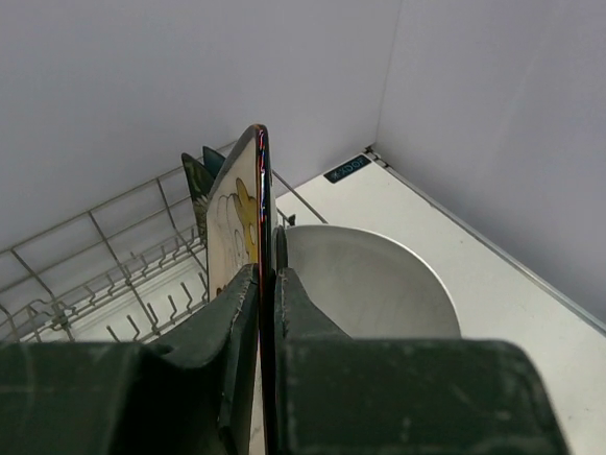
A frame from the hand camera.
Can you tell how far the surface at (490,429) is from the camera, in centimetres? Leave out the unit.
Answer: 3.1
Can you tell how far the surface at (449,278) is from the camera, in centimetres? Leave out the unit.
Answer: 69.8
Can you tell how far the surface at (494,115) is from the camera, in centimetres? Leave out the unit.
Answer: 66.3
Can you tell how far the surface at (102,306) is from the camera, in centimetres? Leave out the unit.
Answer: 63.6
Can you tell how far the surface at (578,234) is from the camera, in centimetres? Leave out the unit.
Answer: 65.0
